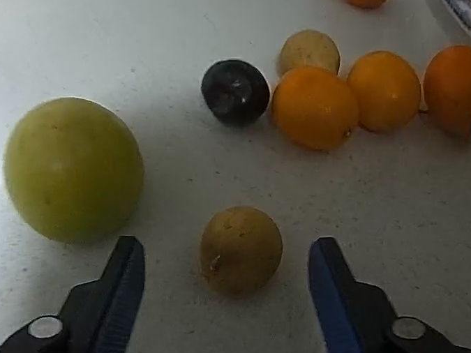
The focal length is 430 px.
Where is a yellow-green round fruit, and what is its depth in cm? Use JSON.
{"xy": [74, 172], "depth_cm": 12.0}
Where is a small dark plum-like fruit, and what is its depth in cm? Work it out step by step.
Pixel: (236, 91)
Endpoints: (220, 61), (251, 123)
Apparent span = √((251 - 220)² + (123 - 61)²) = 69 px
Real span ≈ 2.7 cm
Depth = focal length × real span / apparent span = 430 × 2.7 / 69 = 16.8 cm
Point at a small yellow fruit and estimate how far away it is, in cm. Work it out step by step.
Pixel: (310, 47)
Endpoints: (280, 52), (339, 51)
Apparent span = √((339 - 280)² + (52 - 51)²) = 59 px
Real span ≈ 2.6 cm
Depth = focal length × real span / apparent span = 430 × 2.6 / 59 = 18.9 cm
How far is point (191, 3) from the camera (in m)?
0.240
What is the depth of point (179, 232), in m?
0.147
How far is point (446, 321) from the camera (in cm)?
12.2
